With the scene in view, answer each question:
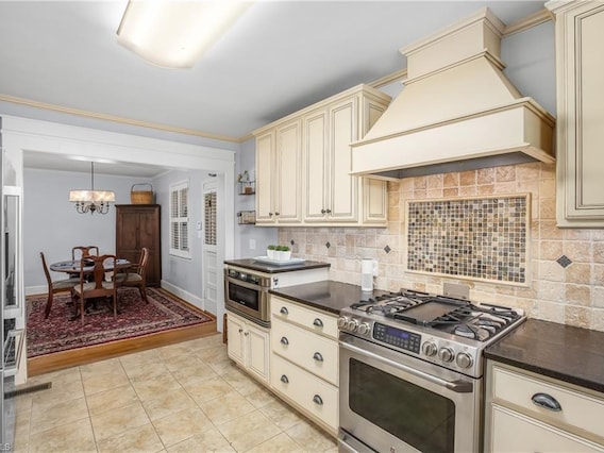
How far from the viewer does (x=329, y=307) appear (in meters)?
2.10

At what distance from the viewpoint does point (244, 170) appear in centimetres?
412

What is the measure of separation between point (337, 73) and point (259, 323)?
206cm

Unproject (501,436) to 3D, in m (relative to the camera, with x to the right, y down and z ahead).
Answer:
(0.83, 0.87, 1.36)

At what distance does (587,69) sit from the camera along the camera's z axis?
1.43 m

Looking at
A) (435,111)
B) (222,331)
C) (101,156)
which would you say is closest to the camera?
(435,111)

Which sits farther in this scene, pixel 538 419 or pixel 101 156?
pixel 101 156

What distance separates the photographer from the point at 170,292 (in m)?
6.58

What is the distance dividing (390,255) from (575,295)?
1114 millimetres

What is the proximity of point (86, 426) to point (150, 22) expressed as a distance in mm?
2634

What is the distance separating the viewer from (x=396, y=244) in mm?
2472

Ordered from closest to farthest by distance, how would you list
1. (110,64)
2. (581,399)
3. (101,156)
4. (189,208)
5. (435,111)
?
(581,399) → (435,111) → (110,64) → (101,156) → (189,208)

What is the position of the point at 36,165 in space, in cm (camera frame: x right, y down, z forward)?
(-487, -112, 612)

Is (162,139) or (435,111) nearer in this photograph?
(435,111)

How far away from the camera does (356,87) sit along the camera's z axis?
90.7 inches

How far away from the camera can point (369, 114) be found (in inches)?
92.5

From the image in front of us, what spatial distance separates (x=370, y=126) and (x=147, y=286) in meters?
6.29

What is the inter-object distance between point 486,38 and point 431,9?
0.35 metres

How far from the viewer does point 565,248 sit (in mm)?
1689

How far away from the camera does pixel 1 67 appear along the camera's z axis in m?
2.32

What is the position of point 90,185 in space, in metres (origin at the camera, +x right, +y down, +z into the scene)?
(-4.42, -0.86, 6.97)

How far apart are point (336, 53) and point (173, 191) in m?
5.16
